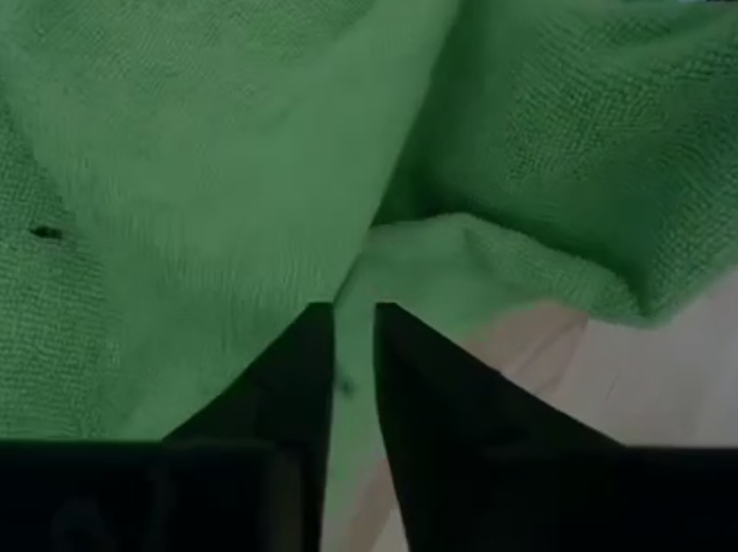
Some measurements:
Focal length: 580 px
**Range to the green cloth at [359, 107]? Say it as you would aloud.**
Eighteen centimetres.

